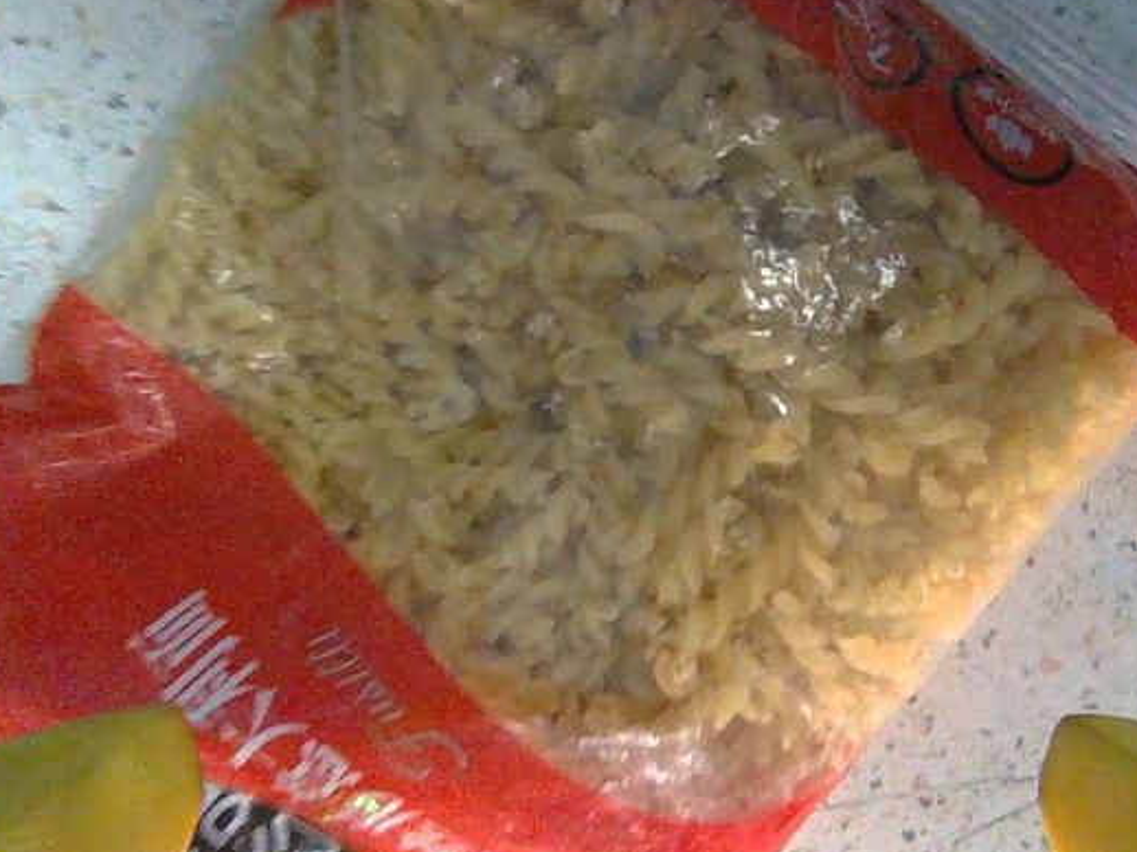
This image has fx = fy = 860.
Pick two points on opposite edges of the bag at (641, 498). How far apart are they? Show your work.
True size ≈ 15.5 cm
Opposite edges: (191, 117), (890, 709)
Size in the image = sqrt((890 - 191)^2 + (709 - 117)^2) = 916 px
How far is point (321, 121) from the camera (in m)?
0.137
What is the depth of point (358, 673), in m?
0.129
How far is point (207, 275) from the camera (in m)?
0.145
